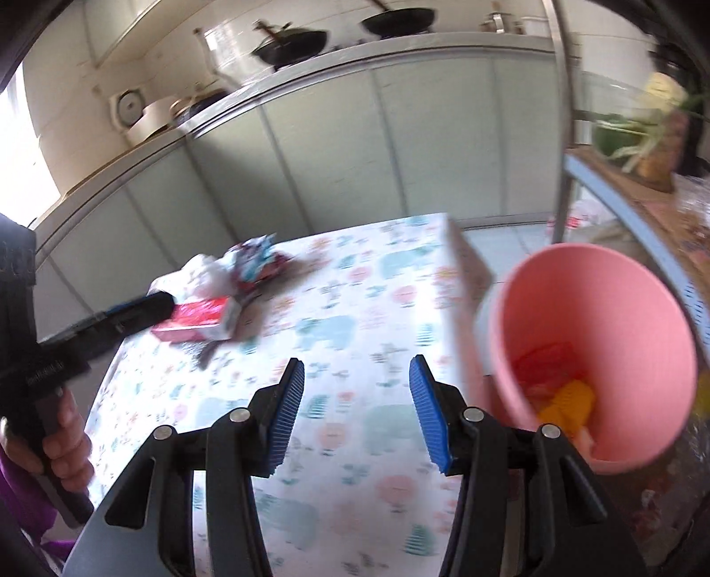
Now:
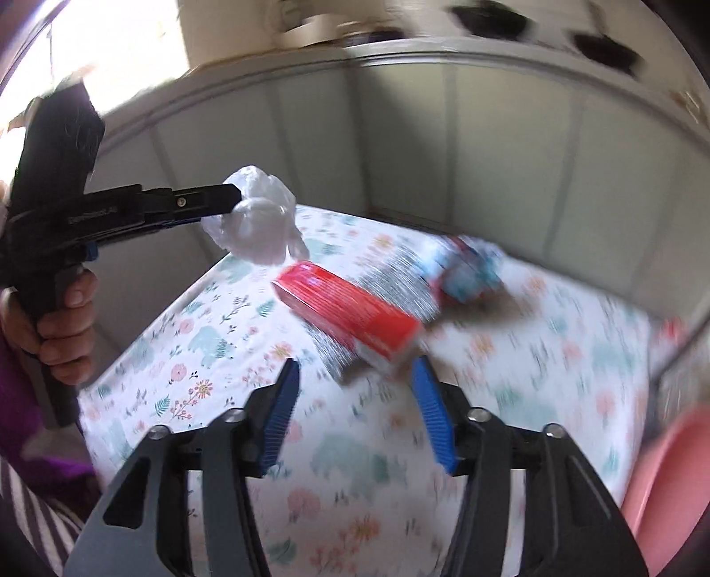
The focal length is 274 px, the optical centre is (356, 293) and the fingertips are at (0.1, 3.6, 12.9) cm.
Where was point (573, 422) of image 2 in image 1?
[370, 319]
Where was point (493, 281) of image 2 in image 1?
[268, 257]
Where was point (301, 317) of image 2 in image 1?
[174, 343]
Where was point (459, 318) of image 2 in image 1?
[265, 294]
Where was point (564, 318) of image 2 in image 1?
[349, 254]
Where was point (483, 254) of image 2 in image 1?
[258, 243]
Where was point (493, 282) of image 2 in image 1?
[268, 258]
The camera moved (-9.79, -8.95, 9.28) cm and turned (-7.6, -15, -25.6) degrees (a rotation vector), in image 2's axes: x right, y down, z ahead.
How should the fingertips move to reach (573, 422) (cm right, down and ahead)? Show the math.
In image 1: (370, 319)
Lens distortion: too large to triangulate
Estimated depth ≈ 14.4 cm
Right of the camera ≈ 16.9 cm
Down from the camera ≈ 10.1 cm
From the fingertips = (right, down, depth) - fingertips = (16.9, 10.1, 14.4) - (0.1, 3.6, 12.9) = (16.8, 6.5, 1.5) cm
Would closing now pinch that exact spot? no
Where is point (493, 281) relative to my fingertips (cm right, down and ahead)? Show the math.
In image 1: (268, 257)
Lens distortion: too large to triangulate
Estimated depth ≈ 20.7 cm
Right of the camera ≈ 11.4 cm
Down from the camera ≈ -1.0 cm
From the fingertips = (right, down, depth) - fingertips = (11.4, -1.0, 20.7) - (0.1, 3.6, 12.9) = (11.3, -4.6, 7.8) cm
Would closing now pinch that exact spot? no
